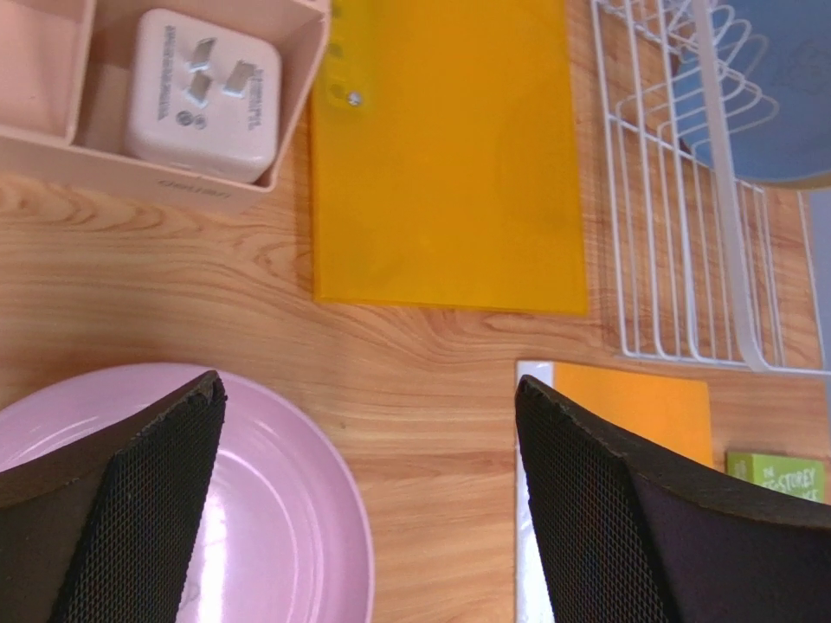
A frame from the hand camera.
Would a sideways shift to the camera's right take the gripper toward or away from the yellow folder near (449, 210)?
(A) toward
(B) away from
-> (A)
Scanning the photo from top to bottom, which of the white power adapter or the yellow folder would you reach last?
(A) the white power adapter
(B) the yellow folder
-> (B)
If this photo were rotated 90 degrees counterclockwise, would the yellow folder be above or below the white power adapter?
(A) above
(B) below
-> (A)
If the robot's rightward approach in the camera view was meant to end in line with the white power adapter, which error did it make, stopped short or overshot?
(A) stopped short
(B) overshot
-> (B)
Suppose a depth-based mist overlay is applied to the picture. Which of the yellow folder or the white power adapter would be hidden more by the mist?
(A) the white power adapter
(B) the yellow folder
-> (B)
